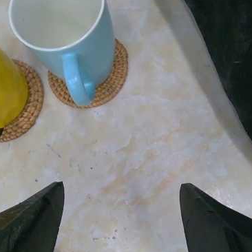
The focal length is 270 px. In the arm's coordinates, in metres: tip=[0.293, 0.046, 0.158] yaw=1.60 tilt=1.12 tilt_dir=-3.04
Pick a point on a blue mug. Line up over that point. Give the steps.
Blue mug: at (63, 26)
Going straight down, the gripper lands at: (144, 203)
Error right in the image ≈ -0.079 m
Error up in the image ≈ 0.179 m
Image right, in the arm's axes = (cos(yaw), sin(yaw)) = (cos(1.60), sin(1.60)) = (-0.029, 1.000)
Image up, in the arm's axes = (-sin(yaw), cos(yaw)) = (-1.000, -0.029)
Move = error right × image right + error up × image up = -0.079 × (-0.029, 1.000) + 0.179 × (-1.000, -0.029) = (-0.177, -0.084) m
New position = tip + move = (0.293, 0.046) + (-0.177, -0.084) = (0.116, -0.038) m
Length of the move = √((-0.177)² + (-0.084)²) = 0.196 m
Lined up to begin with (within 0.02 m)? 0.196 ≥ 0.02, so no
